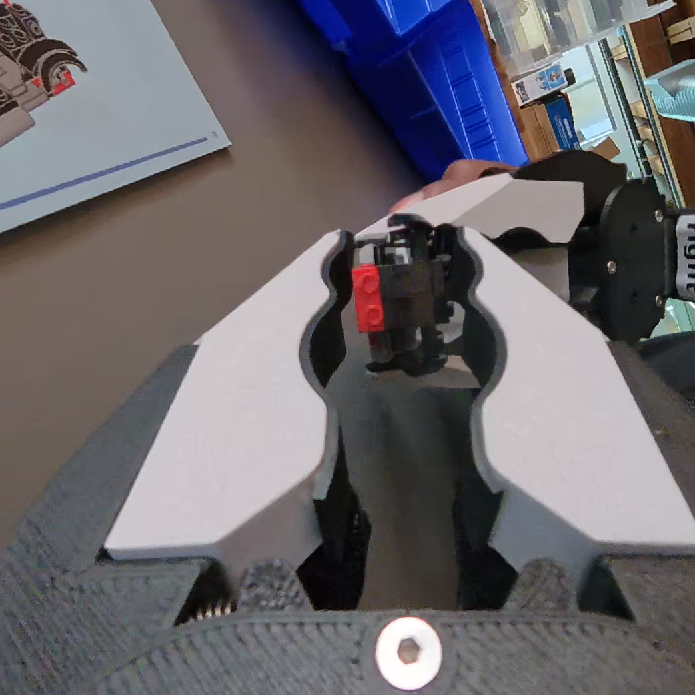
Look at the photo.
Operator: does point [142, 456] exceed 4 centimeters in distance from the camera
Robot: yes
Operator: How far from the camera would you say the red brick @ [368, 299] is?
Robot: around 12.7 centimeters
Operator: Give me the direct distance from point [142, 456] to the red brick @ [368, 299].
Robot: around 6.4 centimeters
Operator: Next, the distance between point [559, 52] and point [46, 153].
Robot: around 177.8 centimeters
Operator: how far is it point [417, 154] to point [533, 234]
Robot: around 30.9 centimeters
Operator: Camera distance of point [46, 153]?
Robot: around 13.7 centimeters
